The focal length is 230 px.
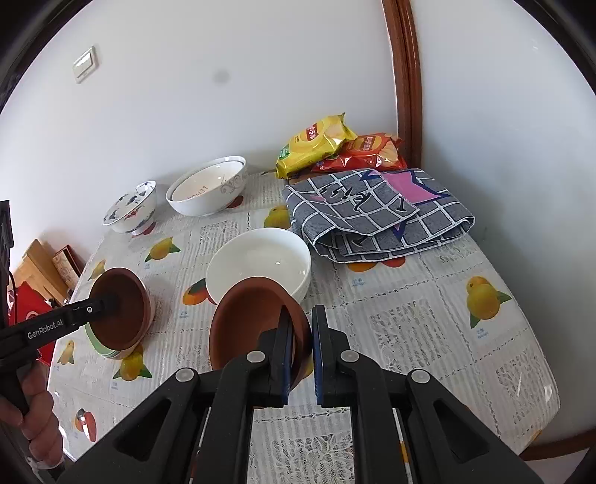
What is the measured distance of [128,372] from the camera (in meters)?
0.227

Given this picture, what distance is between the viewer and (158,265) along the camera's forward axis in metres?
0.376

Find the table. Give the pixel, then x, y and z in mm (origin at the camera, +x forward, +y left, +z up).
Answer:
(428,324), at (223, -142, -80)

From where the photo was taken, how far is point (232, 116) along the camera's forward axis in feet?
1.558

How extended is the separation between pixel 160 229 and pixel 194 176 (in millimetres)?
157

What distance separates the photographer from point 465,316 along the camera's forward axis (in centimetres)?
21.6

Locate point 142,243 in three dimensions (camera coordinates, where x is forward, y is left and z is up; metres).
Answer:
(0.446, 0.377, 0.025)

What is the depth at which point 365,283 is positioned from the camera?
0.279 meters

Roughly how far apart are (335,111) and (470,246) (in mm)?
453

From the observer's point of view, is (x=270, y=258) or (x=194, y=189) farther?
(x=194, y=189)

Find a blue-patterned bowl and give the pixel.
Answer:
(130, 210)

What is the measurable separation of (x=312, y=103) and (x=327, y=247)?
0.410 m

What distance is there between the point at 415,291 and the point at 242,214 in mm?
325

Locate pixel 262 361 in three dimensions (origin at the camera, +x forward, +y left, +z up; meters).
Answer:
(0.074, 0.014, -0.038)

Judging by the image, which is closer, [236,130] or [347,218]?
[347,218]

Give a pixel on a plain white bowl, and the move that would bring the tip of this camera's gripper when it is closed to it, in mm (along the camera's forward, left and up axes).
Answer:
(260,260), offset (167, 55, 28)

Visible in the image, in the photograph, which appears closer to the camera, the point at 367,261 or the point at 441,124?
the point at 367,261

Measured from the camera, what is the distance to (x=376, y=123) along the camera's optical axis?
1.765 ft

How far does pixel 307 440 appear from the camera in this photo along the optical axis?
16.4cm

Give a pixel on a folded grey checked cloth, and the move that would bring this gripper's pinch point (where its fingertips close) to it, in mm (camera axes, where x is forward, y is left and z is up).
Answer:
[375,216], offset (191, -105, 91)

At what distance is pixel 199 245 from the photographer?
1.290ft
